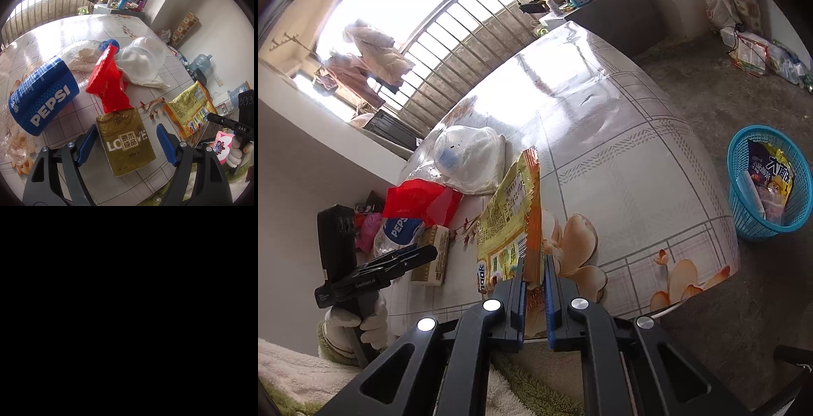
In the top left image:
In the comparison between the gold tissue pack at [127, 141] and the crushed Pepsi bottle at [44, 98], the closer to the camera is the crushed Pepsi bottle.
From the lens, the spot at [155, 51] is about 5 inches away.
The straight-line distance between the crushed Pepsi bottle at [44, 98] and the spot at [125, 169] is 4 inches.
By my estimate, the spot at [83, 126] is 5 inches from the camera.
From the lens, the spot at [128, 22] is about 13 inches away.
Measured from the camera, the spot at [137, 87] is 7 inches away.
Measured from the camera, the spot at [198, 55] is 42 inches away.
The spot at [90, 63] appears at a camera distance of 6 inches.
